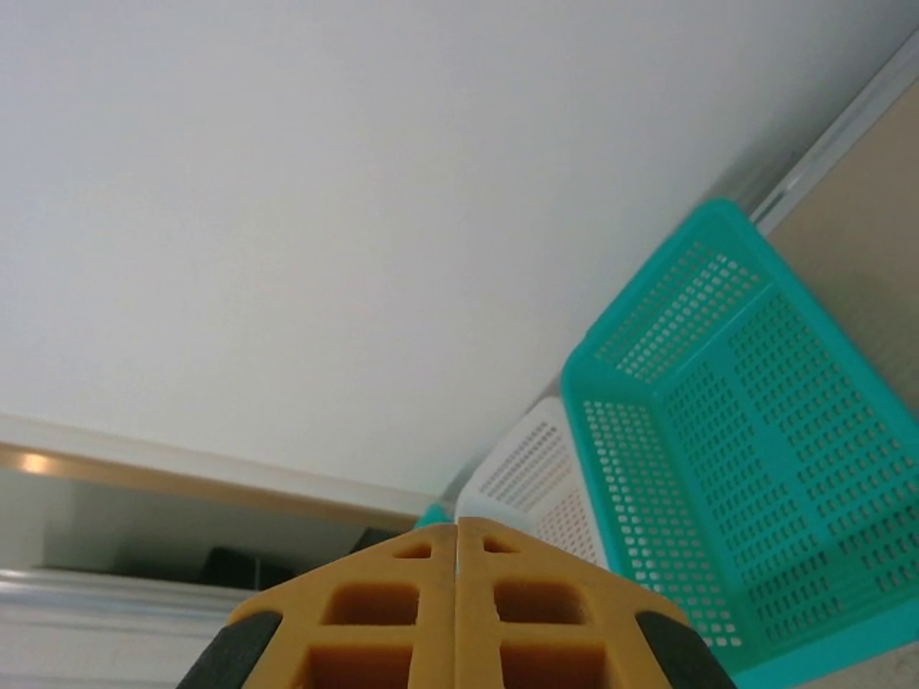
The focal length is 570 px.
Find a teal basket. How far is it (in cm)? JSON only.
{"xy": [748, 452], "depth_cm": 51.4}
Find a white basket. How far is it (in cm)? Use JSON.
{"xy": [527, 487], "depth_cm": 75.5}
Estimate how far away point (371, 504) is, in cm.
98.8
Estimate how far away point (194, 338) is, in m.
0.70
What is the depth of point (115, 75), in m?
0.49
